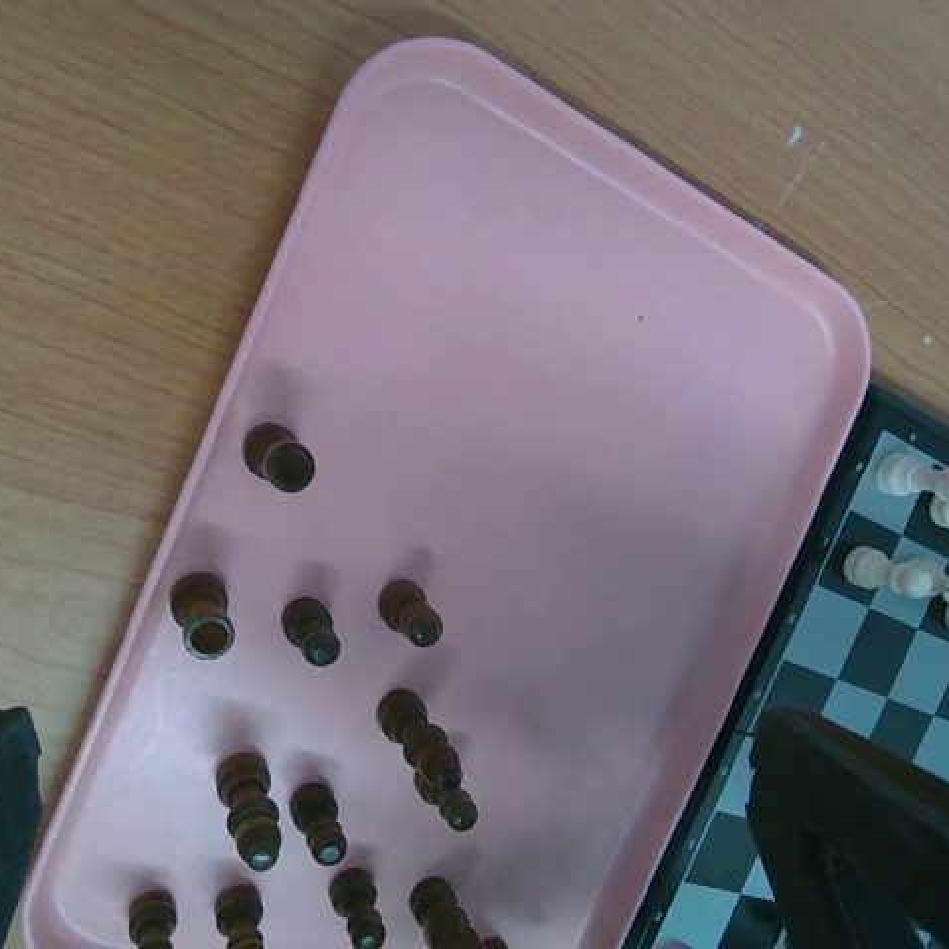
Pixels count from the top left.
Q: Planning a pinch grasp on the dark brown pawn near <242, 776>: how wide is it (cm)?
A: 1.4
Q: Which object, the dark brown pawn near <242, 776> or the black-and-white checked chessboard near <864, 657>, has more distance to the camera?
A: black-and-white checked chessboard
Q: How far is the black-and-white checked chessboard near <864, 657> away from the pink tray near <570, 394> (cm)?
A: 17.4
